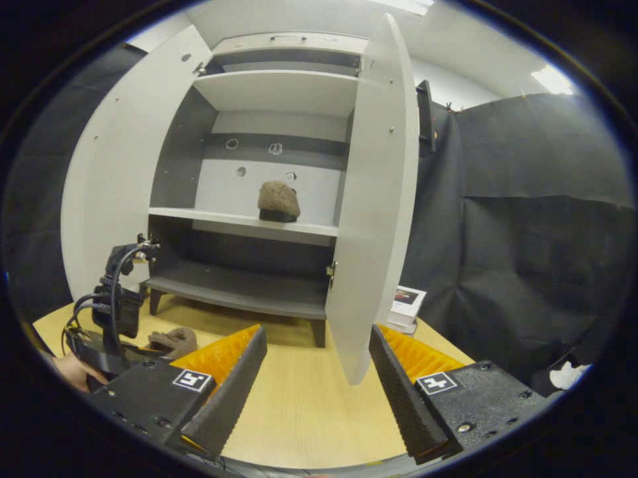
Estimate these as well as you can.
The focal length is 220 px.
Compute the depth of point (353, 259) in camera coordinates. Answer in a sentence.

The z-distance from the camera to point (353, 259) is 28.7 cm.

Estimate the distance between the camera and point (432, 200). Answer in a sentence.

The distance from the camera to point (432, 200) is 93.4 cm.

Compared with point (474, 282), is point (323, 99) closer to the camera?

Yes.

Which would the camera see as farther away: point (450, 222) or point (164, 282)? Answer in a sentence.

Between point (450, 222) and point (164, 282), the greater distance from the camera belongs to point (450, 222).

Straight-line distance, point (164, 282) to point (474, 282)? Answer in a sentence.

The distance separating point (164, 282) and point (474, 282) is roughly 129.3 cm.

